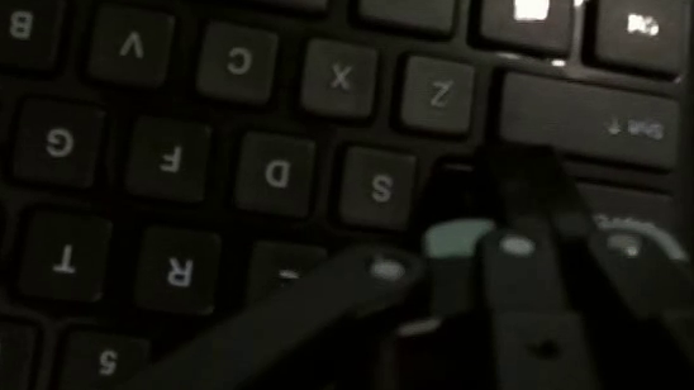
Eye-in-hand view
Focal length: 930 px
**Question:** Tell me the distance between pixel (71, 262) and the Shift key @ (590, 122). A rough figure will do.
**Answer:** roughly 4in

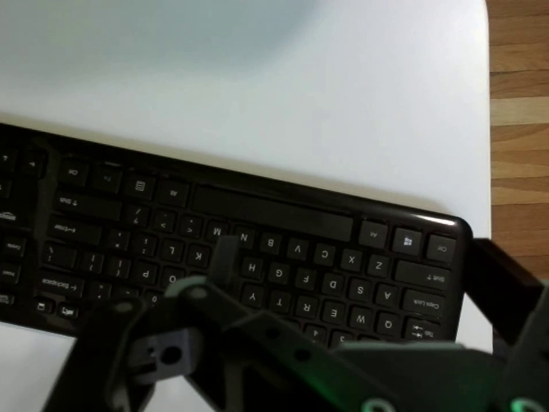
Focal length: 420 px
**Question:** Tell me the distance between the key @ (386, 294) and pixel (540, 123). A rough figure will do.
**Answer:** roughly 36in

